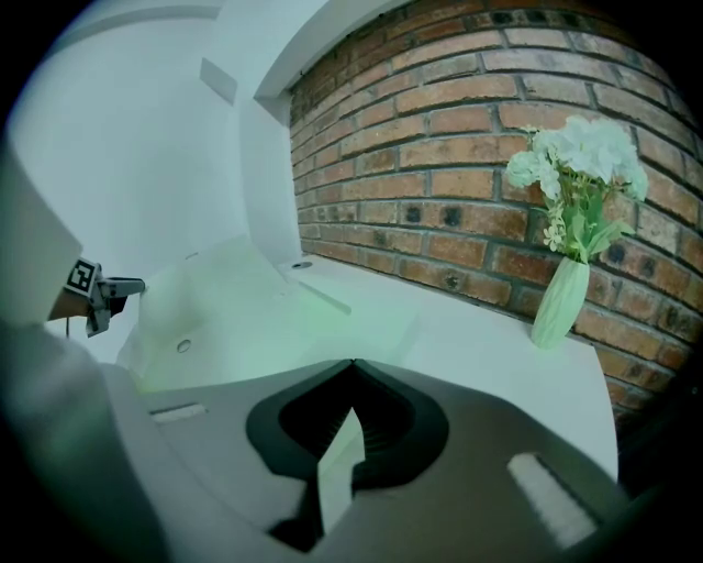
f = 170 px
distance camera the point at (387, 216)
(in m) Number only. 0.351
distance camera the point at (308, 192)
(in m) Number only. 0.531
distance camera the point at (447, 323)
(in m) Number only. 0.234
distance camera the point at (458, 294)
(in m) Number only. 0.290
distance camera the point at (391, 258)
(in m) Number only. 0.381
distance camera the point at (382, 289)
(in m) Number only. 0.344
